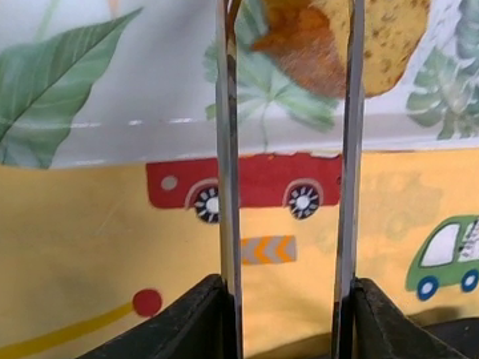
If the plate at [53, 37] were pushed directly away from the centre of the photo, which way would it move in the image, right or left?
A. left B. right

A

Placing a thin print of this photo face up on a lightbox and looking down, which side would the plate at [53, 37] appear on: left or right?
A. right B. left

B

